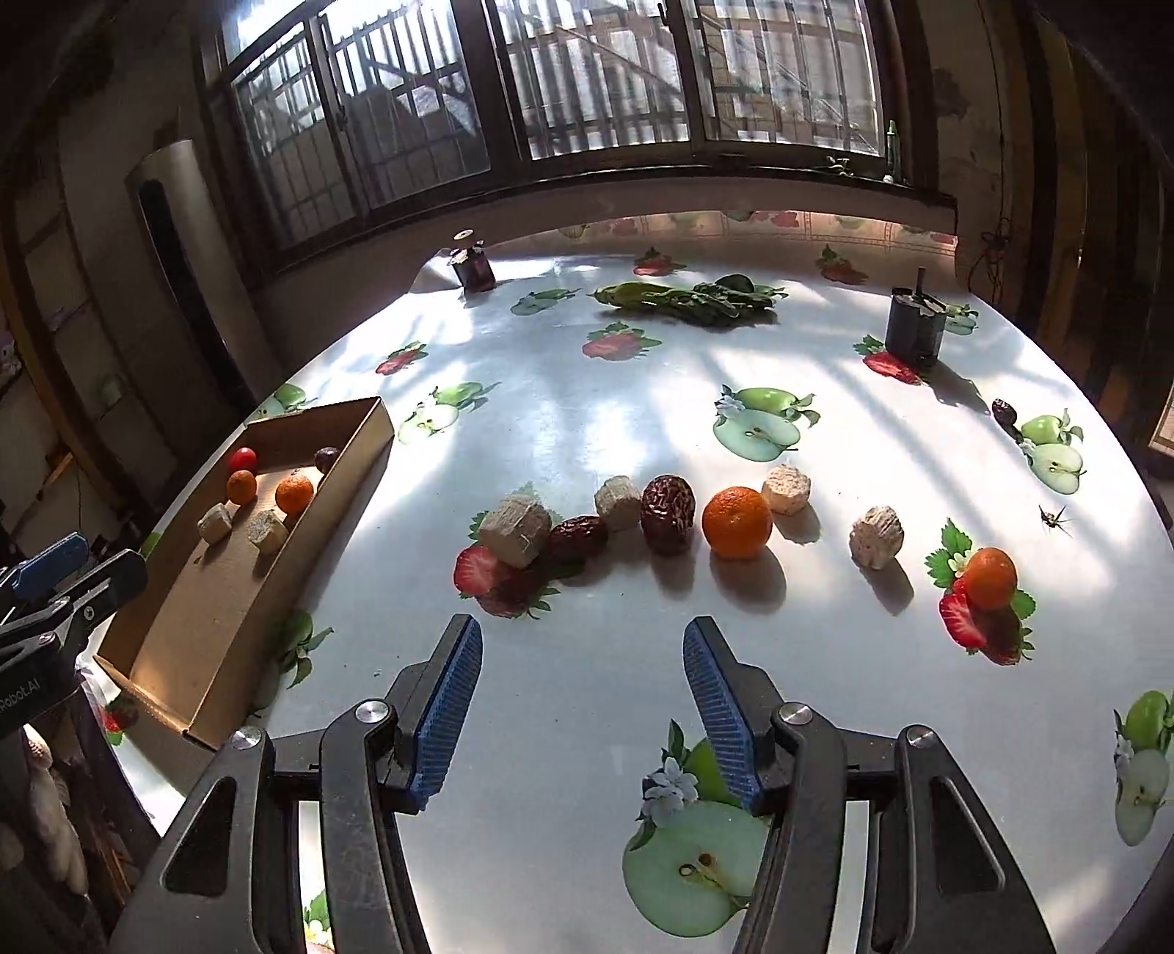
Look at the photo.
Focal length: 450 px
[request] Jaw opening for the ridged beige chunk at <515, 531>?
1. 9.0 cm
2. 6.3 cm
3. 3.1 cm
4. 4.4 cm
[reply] 3. 3.1 cm
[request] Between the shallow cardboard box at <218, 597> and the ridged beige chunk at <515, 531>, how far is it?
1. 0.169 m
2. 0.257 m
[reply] 2. 0.257 m
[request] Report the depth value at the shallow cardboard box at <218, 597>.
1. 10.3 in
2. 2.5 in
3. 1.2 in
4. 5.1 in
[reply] 1. 10.3 in
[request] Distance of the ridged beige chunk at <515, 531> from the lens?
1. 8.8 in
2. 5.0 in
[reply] 1. 8.8 in
